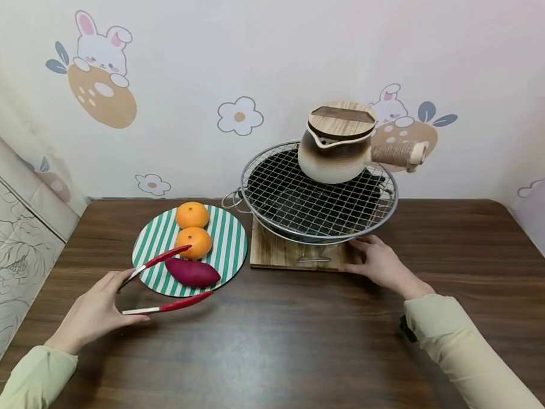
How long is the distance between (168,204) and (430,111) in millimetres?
579

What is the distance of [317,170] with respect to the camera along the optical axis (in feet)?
1.53

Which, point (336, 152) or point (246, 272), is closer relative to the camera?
point (336, 152)

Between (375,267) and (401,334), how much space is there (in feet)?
0.43

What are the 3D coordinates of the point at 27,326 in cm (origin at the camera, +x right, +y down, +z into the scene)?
(-47.0, 26.2, 47.2)

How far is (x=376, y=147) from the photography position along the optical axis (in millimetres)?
457

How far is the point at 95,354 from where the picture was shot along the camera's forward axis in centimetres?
43.7

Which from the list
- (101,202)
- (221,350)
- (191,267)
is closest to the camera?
(221,350)

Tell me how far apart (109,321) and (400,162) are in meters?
0.51

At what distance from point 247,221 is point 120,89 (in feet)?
1.25

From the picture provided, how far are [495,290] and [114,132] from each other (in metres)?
0.88

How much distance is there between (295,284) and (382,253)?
168 millimetres

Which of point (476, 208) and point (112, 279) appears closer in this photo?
point (112, 279)

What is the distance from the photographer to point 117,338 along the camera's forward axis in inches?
18.10

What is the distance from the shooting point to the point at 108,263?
55.8cm

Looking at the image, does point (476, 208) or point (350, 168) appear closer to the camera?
point (350, 168)

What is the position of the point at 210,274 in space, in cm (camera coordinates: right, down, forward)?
(-11.9, 15.0, 52.2)

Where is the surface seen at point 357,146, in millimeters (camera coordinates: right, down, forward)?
(128, -99, 454)

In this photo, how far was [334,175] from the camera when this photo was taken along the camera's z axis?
47.5cm

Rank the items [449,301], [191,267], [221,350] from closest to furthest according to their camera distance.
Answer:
[449,301] → [221,350] → [191,267]

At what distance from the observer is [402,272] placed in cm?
46.7

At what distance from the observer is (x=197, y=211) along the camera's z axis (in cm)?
60.8

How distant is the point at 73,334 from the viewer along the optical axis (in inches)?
14.15
